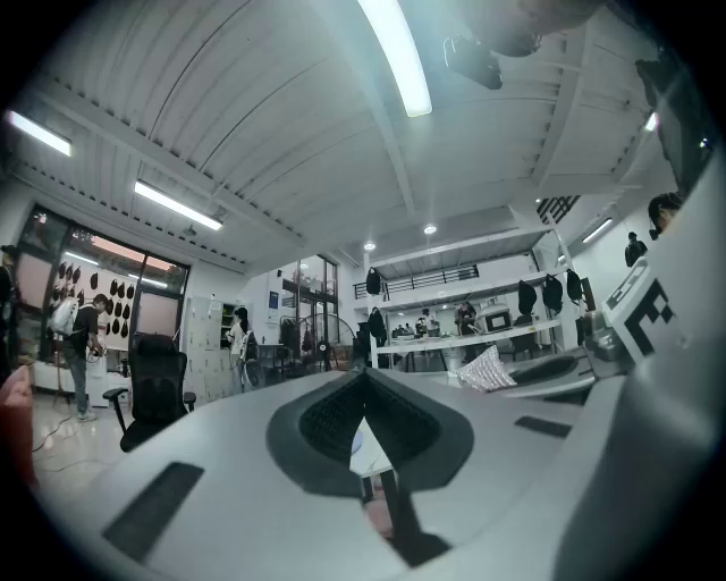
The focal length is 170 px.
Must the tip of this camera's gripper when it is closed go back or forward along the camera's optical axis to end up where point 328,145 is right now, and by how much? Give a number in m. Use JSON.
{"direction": "forward", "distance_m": 1.252}

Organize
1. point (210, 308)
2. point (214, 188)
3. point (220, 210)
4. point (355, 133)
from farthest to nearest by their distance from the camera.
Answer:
point (210, 308) > point (220, 210) > point (214, 188) > point (355, 133)

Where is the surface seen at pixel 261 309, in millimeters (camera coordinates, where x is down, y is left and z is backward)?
(536, 2430, -3734)

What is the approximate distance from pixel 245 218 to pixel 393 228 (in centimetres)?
207.5

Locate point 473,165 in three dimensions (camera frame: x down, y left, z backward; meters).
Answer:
(-1.423, -1.290, -1.534)

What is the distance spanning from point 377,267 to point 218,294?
10.651ft

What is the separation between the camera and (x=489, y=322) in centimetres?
131.0

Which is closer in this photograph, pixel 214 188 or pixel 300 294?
pixel 214 188

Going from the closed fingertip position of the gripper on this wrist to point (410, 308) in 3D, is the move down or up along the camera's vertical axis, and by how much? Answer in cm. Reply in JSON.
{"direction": "down", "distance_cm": 18.6}

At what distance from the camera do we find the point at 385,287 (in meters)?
2.22

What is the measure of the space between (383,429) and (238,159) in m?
2.25

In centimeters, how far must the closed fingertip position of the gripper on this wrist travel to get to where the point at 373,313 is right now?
146.7

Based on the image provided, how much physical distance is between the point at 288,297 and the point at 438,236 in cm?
411.4

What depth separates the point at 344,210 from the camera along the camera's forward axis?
2.32 metres

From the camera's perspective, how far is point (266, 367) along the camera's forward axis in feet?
10.84

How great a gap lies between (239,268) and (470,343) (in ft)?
14.15

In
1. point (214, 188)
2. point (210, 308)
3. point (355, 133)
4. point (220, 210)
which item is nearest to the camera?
point (355, 133)

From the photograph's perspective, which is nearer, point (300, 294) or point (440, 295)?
point (440, 295)

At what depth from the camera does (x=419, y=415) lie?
0.06 m

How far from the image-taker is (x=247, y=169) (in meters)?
1.43

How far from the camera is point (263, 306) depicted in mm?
3809

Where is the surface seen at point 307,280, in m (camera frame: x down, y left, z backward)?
(-0.188, 1.690, -5.117)

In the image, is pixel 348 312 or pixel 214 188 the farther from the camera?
pixel 348 312

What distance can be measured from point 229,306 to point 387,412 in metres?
3.75

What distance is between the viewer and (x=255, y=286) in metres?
3.71

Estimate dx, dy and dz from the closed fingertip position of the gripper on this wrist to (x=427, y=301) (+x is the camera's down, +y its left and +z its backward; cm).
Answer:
(7.9, -58.5, -141.0)

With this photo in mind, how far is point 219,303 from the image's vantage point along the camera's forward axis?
8.503 feet
